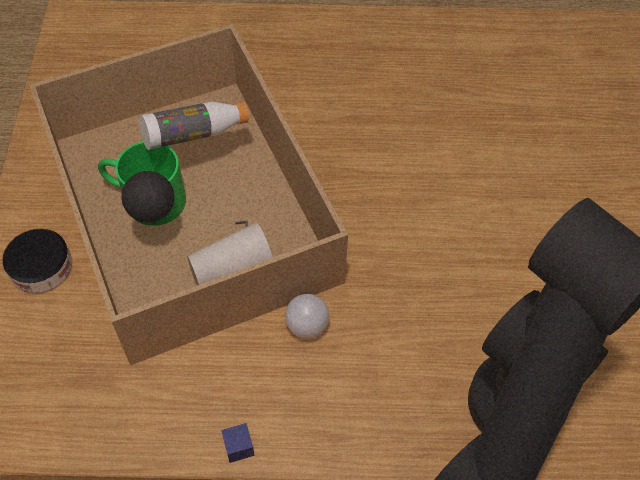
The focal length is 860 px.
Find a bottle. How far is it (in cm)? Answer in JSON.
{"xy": [190, 123], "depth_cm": 114.7}
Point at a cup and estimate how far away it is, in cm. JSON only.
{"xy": [230, 254], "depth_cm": 109.9}
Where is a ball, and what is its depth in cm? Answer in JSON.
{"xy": [147, 196], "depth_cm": 106.5}
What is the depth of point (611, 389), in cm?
107.4
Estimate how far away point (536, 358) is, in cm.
83.6
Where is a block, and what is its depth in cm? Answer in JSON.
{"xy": [238, 442], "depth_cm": 100.2}
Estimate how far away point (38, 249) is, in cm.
113.9
